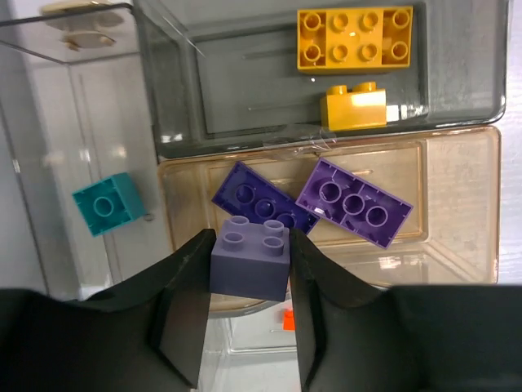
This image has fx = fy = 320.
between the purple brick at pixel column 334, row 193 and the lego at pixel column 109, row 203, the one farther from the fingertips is the lego.
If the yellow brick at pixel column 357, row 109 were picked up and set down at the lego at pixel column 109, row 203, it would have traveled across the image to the left.
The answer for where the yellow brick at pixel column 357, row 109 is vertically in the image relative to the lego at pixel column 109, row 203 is up.
